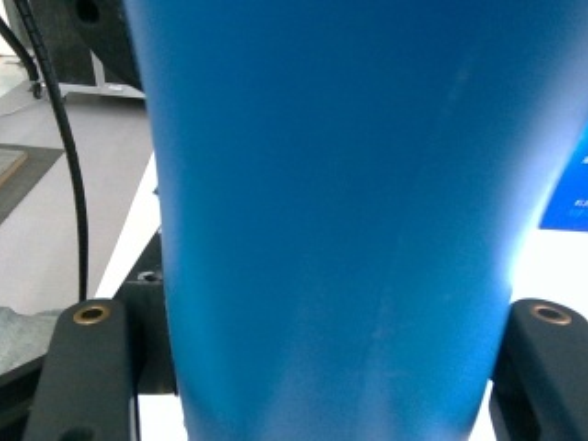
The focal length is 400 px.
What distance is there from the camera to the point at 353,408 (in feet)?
0.197

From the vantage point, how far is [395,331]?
5.4cm

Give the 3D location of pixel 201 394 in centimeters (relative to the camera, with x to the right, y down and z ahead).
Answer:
(-1.6, 3.0, 6.7)

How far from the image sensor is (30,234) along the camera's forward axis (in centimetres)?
125.2

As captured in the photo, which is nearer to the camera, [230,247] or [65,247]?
[230,247]

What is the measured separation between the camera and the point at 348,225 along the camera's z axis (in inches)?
1.82

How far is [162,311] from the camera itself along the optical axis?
7.9 centimetres

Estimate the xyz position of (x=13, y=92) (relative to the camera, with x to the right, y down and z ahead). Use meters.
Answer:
(-1.554, -0.710, 2.065)

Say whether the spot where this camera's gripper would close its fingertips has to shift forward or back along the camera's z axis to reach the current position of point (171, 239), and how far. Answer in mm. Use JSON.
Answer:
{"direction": "back", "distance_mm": 56}

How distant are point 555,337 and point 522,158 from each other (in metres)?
0.041

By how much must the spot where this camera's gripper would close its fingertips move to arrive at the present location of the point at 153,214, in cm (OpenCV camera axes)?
(-10.0, -1.1, 16.7)

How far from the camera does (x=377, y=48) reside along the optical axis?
0.121 ft

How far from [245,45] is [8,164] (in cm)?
184.2

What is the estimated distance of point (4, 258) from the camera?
115.8 cm

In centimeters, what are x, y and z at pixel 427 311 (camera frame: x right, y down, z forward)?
(1.7, 1.2, 5.4)

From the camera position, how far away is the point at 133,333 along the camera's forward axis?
75mm

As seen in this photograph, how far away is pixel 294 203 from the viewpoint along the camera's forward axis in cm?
4.5

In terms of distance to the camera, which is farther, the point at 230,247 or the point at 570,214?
the point at 570,214

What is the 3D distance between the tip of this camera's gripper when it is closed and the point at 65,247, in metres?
1.347

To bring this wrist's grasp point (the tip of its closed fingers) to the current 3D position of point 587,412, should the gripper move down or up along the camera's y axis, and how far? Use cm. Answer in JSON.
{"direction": "down", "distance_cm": 1.8}

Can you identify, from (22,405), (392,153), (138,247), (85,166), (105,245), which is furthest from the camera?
(85,166)

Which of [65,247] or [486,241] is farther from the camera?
[65,247]

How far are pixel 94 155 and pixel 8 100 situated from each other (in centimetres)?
85.1

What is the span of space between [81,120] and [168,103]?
84.29 inches

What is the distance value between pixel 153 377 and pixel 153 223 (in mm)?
207

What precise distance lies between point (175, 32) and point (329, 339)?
0.041 metres

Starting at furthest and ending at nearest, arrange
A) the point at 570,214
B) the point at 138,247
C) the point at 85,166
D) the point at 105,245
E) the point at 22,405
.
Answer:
the point at 85,166
the point at 105,245
the point at 570,214
the point at 138,247
the point at 22,405
